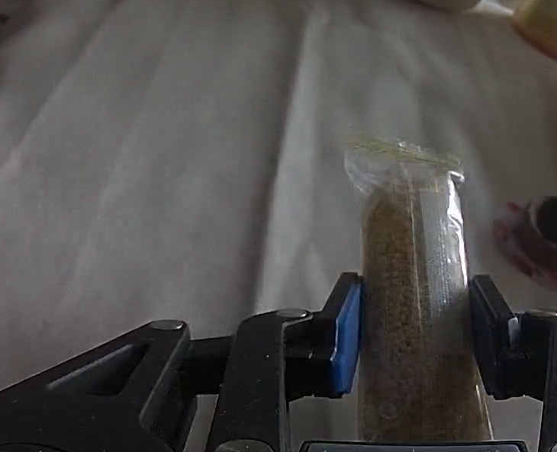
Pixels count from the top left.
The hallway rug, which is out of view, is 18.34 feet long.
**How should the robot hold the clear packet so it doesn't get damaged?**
Gently, without squeezing too hard

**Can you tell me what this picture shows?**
A black robotic gripper holds a clear plastic packet with brown contents above a wrinkled, greyish cloth-like surface, with a few other items partly visible at the right.

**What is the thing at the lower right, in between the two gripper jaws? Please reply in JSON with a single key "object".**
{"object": "clear plastic packet with brown, grainy-looking contents"}

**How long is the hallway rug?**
18.34 feet

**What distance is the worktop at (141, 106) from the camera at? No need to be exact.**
248 millimetres

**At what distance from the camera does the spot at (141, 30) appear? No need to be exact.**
282 millimetres

